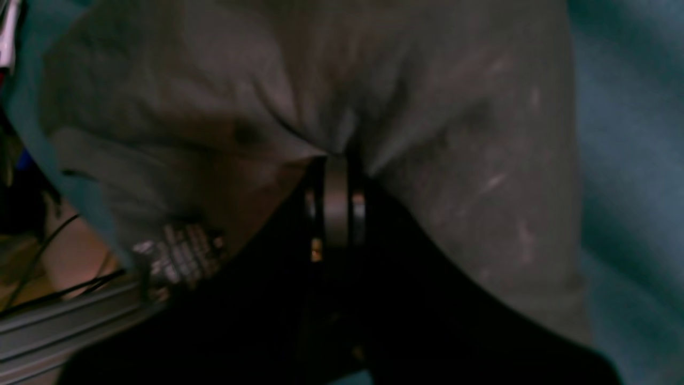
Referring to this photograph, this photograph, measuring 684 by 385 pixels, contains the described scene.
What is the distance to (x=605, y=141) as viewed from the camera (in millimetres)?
84

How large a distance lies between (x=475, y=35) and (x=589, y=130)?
0.145 ft

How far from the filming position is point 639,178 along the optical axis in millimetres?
81

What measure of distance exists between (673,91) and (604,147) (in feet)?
0.064

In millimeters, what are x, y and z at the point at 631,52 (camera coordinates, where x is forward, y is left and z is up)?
(79, -79, 38)

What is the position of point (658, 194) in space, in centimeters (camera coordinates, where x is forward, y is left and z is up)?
(7.9, -8.7, -0.1)

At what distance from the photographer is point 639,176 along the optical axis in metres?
0.081

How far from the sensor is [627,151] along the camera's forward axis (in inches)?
3.20

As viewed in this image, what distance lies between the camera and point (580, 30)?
0.275 feet

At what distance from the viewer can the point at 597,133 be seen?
0.085 m

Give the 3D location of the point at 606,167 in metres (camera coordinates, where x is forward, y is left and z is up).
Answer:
(0.085, -0.078, 0.007)

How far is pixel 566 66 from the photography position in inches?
3.39

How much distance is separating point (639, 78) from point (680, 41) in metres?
0.011

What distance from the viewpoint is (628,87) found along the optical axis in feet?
0.261

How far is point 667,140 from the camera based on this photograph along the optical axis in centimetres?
7.6

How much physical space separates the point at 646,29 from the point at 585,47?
13 mm
